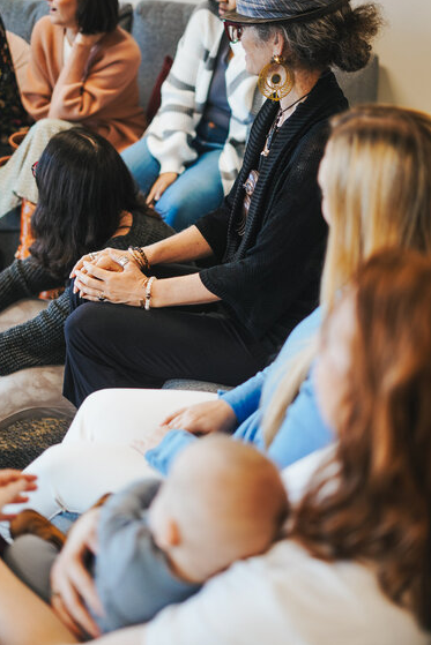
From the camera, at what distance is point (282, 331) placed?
1688 millimetres

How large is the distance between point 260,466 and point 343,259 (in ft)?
1.17

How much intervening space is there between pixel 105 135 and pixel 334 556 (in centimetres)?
244

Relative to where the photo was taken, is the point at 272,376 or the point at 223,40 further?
the point at 223,40

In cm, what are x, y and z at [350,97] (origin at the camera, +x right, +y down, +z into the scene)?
(53, -89, 281)

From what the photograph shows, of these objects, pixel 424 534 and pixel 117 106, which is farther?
pixel 117 106

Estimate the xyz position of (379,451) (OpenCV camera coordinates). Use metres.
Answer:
(0.16, 0.12, 0.68)

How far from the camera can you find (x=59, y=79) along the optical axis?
2.76 meters

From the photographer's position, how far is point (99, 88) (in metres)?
2.74

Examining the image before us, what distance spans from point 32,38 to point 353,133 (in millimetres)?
2307

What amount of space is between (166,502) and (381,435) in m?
0.25

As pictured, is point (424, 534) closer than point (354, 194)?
Yes

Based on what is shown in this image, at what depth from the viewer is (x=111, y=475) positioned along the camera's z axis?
3.95ft

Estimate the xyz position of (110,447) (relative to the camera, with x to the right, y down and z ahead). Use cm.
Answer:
(-19, 22, 128)

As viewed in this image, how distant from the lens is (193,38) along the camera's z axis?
2644 mm

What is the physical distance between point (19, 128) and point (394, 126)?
7.60ft

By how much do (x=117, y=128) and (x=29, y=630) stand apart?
237cm

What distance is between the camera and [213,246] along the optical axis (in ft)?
6.37

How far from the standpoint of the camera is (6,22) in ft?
10.6

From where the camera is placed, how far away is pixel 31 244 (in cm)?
228

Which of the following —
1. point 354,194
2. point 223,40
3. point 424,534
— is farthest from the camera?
point 223,40

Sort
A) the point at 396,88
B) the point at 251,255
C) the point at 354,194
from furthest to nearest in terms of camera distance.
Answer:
the point at 396,88 > the point at 251,255 > the point at 354,194

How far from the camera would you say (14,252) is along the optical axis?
2.74 metres
